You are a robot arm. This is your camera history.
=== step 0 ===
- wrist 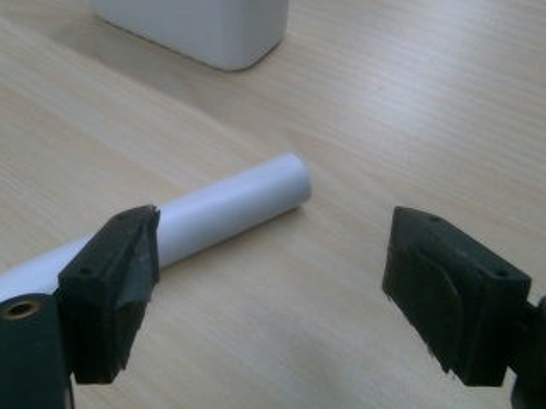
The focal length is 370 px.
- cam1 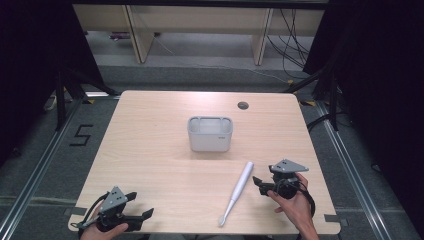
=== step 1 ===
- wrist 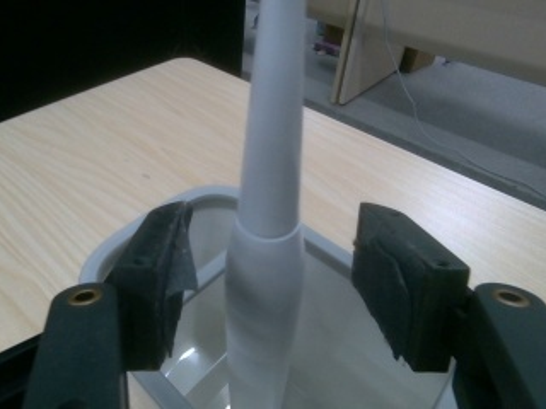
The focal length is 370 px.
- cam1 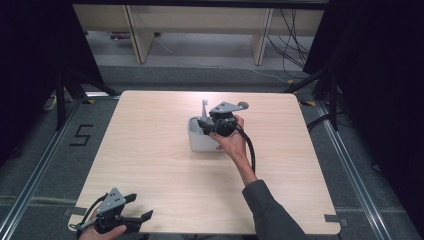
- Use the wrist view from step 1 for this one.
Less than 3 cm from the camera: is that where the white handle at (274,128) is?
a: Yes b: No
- b
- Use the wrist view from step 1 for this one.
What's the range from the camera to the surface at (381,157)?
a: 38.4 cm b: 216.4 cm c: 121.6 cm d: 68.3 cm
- a
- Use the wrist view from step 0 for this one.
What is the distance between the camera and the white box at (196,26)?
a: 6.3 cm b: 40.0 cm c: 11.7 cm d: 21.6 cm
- d
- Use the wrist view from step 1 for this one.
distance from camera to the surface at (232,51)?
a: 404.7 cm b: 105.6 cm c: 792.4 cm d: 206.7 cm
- b
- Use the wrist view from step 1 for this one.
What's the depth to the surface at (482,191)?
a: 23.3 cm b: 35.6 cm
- b
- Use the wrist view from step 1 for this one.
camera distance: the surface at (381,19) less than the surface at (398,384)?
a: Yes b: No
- b
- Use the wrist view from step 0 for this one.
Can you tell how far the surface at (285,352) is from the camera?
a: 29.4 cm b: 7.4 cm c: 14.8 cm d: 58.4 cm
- c
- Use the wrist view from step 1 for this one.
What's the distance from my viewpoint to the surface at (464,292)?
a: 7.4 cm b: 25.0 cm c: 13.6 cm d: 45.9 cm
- a
